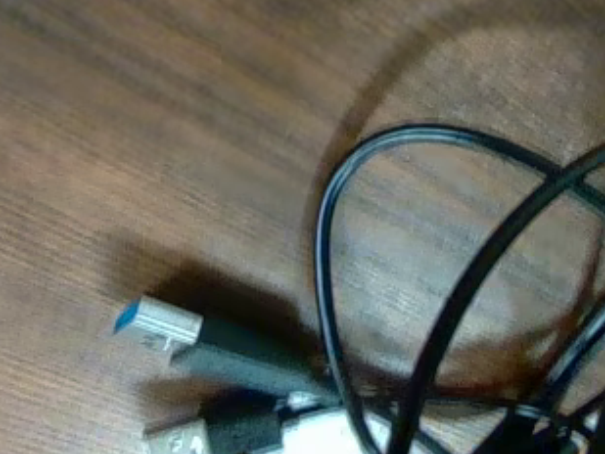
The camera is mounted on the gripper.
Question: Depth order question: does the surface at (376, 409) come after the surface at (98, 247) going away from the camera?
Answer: Yes

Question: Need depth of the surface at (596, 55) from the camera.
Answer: Depth: 5 in.

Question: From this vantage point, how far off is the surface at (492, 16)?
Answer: Around 4 in.

